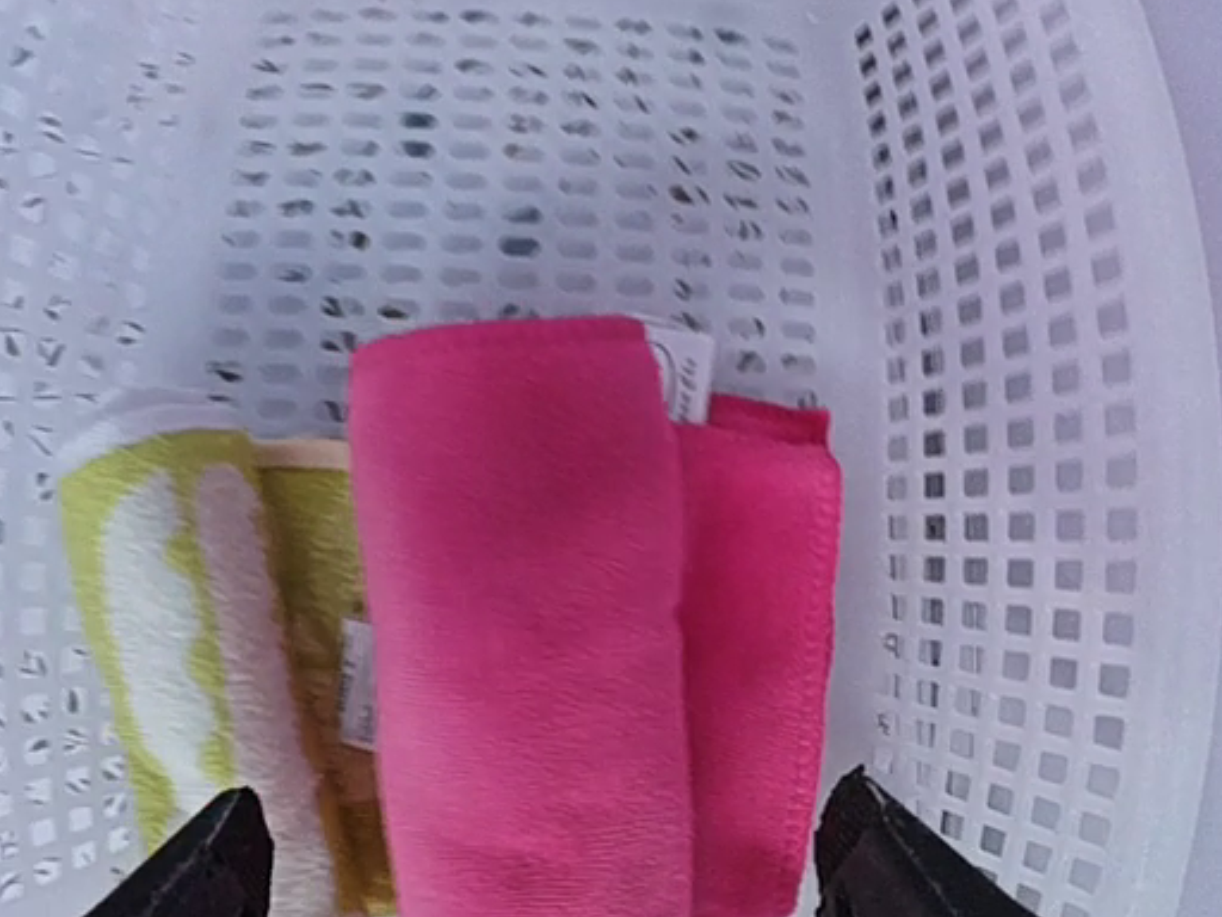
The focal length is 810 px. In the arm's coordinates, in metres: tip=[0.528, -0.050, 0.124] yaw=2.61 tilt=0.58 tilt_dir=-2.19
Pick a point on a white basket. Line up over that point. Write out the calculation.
White basket: at (225, 115)
Spot straight below the gripper: (530, 745)
Gap right in the image: about -0.083 m
Gap up in the image: about 0.159 m
Image right, in the arm's axes = (cos(yaw), sin(yaw)) = (cos(2.61), sin(2.61)) = (-0.862, 0.507)
Image up, in the arm's axes = (-sin(yaw), cos(yaw)) = (-0.507, -0.862)
Move = gap right * image right + gap up * image up = -0.083 * (-0.862, 0.507) + 0.159 * (-0.507, -0.862) = (-0.009, -0.179) m
Target = tip + move = (0.528, -0.050) + (-0.009, -0.179) = (0.519, -0.229) m
Distance to move = sqrt((-0.009)^2 + (-0.179)^2) = 0.179 m
Lined up to begin with (within 0.02 m)? 0.179 >= 0.02, so no
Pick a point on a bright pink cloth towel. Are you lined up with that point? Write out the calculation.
Bright pink cloth towel: at (511, 445)
Spot straight below the gripper: (530, 745)
Gap right in the image: about -0.001 m
Gap up in the image: about 0.054 m
Image right, in the arm's axes = (cos(yaw), sin(yaw)) = (cos(2.61), sin(2.61)) = (-0.862, 0.507)
Image up, in the arm's axes = (-sin(yaw), cos(yaw)) = (-0.507, -0.862)
Move = gap right * image right + gap up * image up = -0.001 * (-0.862, 0.507) + 0.054 * (-0.507, -0.862) = (-0.027, -0.047) m
Target = tip + move = (0.528, -0.050) + (-0.027, -0.047) = (0.501, -0.097) m
Distance to move = sqrt((-0.027)^2 + (-0.047)^2) = 0.054 m
Lined up (within 0.02 m)? 0.054 >= 0.02, so no
